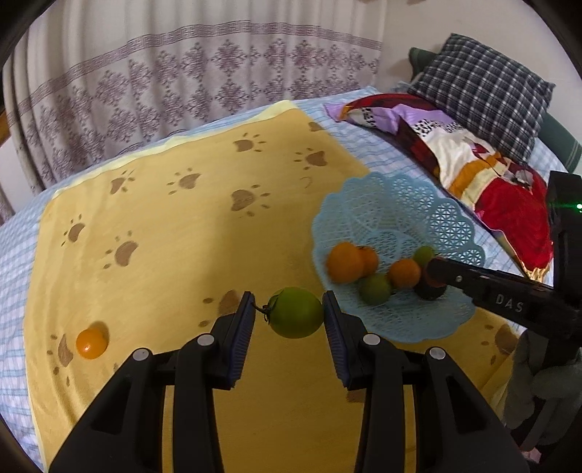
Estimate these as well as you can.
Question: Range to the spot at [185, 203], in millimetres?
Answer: about 314 millimetres

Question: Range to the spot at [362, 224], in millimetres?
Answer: about 284 millimetres

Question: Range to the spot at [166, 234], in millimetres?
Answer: about 278 millimetres

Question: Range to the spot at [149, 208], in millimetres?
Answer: about 305 millimetres

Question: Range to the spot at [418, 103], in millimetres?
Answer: about 477 millimetres

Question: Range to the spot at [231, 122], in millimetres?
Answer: about 483 millimetres

